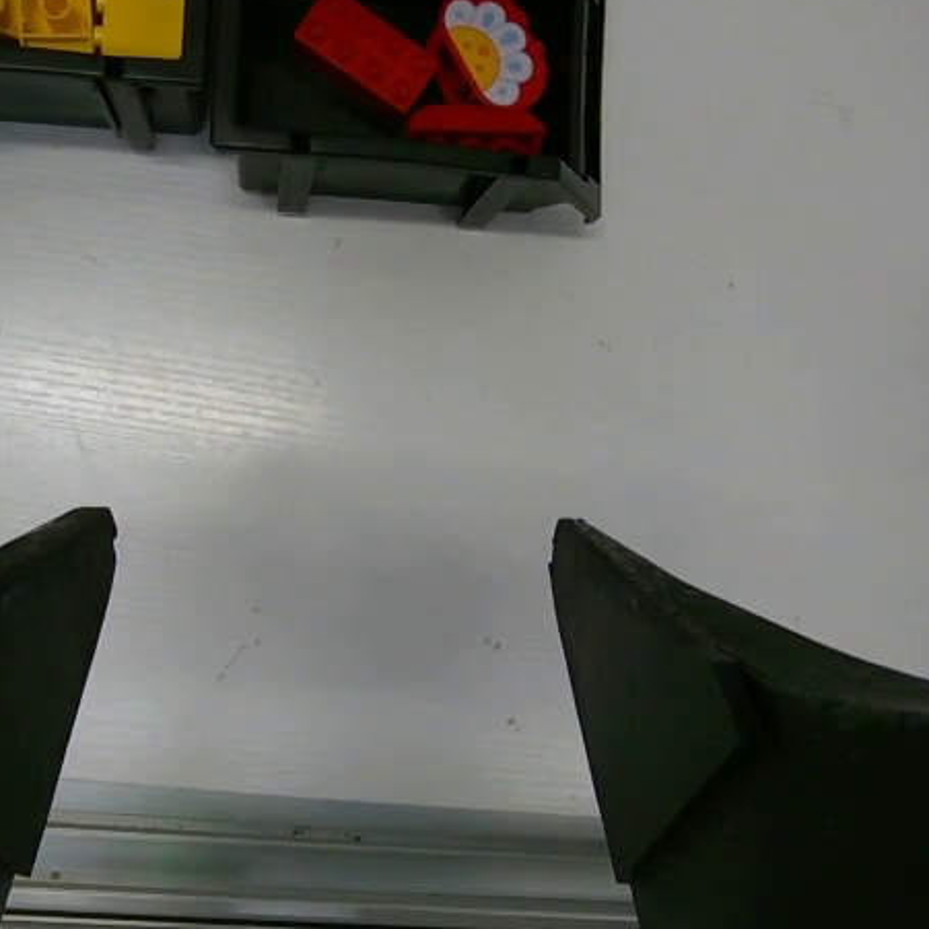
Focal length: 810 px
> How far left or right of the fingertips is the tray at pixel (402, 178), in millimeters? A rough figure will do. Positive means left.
-22
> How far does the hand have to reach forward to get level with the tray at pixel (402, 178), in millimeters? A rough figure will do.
233
